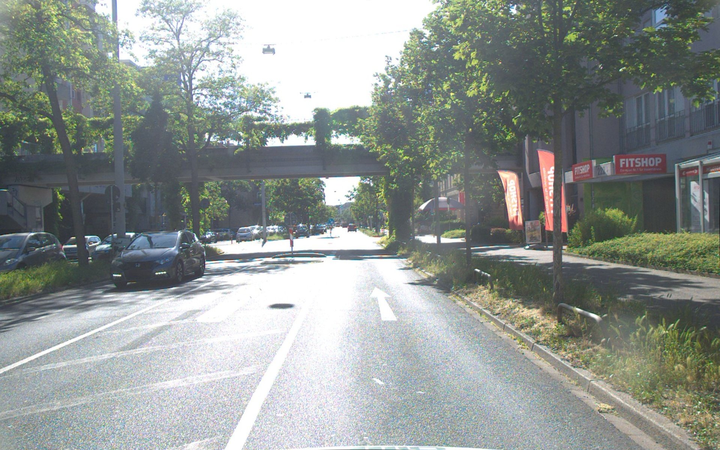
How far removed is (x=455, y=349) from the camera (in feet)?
24.5

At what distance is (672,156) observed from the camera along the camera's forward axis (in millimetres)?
24198

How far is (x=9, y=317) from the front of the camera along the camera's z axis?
11705 mm

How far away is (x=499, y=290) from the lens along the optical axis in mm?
11108

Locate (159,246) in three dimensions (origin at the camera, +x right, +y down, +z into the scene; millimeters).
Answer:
(-6718, 781, 19662)

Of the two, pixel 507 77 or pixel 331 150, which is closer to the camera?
pixel 507 77

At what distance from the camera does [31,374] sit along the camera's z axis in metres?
6.46

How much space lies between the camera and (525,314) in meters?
8.81

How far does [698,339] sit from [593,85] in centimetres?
450

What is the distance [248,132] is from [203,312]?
94.9ft

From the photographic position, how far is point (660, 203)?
32.2 meters

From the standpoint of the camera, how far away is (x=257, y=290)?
13922 mm

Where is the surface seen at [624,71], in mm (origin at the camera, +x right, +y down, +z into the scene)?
(3829, -2114, 8980)

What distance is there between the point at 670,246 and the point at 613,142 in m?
15.6

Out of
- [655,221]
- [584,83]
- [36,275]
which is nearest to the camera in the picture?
[584,83]

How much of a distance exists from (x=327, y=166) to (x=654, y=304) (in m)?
31.4

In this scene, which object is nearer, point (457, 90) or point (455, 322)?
point (455, 322)

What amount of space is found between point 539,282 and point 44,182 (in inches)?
1422

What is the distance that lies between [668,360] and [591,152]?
2474 cm

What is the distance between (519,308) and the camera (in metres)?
9.31

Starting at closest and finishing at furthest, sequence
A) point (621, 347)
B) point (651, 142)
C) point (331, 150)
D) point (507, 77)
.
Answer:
point (621, 347) → point (507, 77) → point (651, 142) → point (331, 150)

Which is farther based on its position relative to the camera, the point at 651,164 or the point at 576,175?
the point at 576,175

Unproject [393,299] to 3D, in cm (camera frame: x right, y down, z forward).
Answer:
(57, 153, 1243)
